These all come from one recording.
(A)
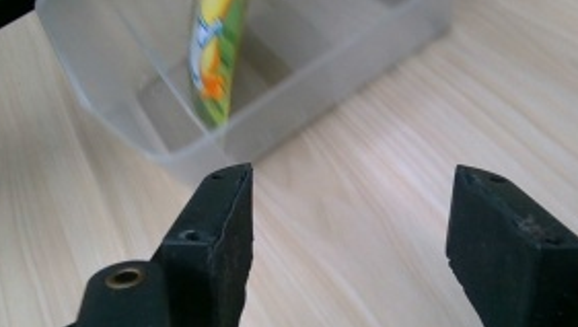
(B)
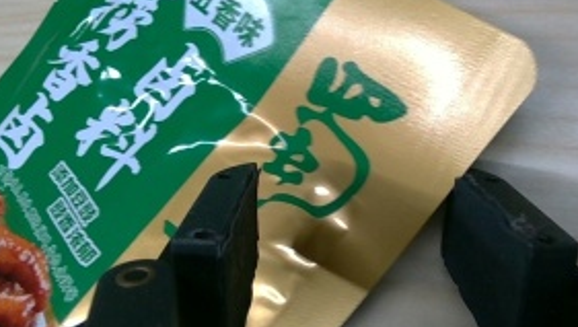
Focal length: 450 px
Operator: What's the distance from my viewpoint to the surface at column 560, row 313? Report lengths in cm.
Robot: 6.8
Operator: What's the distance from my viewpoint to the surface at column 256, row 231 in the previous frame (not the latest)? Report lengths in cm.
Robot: 25.5
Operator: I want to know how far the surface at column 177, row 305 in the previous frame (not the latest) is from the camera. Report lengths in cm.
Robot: 7.2
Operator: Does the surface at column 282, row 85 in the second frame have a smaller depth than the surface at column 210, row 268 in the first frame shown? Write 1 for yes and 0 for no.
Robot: 0
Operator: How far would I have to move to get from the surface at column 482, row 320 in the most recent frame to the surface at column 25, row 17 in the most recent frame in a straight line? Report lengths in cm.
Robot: 20.3
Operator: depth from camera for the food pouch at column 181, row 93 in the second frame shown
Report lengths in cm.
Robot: 13.9
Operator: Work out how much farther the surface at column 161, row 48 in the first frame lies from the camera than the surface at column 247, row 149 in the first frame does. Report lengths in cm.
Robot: 7.8
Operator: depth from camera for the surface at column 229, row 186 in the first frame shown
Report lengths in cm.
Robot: 9.2
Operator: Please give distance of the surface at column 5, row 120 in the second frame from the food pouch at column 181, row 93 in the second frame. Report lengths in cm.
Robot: 7.3
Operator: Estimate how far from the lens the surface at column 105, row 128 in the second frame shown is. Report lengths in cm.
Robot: 14.5
